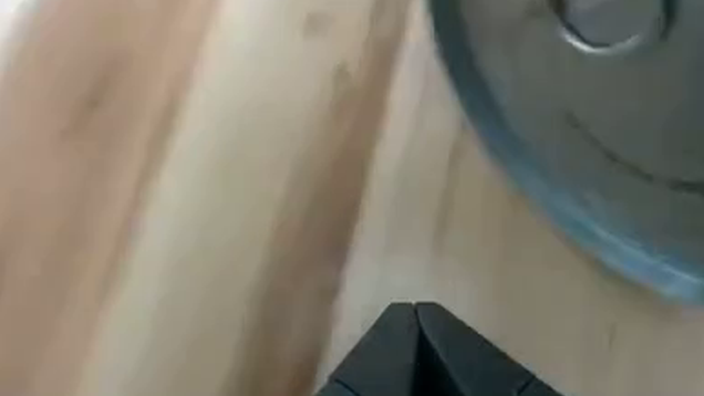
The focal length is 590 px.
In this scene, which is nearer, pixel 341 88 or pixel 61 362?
pixel 61 362

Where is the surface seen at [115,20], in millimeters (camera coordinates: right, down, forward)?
(-55, -41, 141)

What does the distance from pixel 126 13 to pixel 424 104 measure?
0.240 ft

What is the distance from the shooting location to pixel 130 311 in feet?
0.379

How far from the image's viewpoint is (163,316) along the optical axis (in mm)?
115

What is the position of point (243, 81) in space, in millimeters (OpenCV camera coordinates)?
(-24, -26, 136)

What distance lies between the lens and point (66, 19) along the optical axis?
141 mm

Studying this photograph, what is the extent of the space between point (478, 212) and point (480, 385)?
5.9 centimetres

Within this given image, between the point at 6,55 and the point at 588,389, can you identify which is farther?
the point at 6,55

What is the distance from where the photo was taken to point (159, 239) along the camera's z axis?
0.398 feet

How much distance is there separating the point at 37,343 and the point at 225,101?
6.3cm

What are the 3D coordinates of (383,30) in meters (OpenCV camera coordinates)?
(0.008, -0.039, 0.142)

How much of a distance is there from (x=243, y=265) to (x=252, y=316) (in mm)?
11

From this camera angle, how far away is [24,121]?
131mm

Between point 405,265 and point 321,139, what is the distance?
0.110ft

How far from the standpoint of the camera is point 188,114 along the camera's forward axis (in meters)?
0.132

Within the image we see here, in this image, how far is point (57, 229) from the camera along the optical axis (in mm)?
122

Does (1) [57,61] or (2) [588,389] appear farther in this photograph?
(1) [57,61]

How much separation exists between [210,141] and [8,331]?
5.5 cm

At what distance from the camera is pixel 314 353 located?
0.371 ft

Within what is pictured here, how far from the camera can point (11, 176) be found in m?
0.126
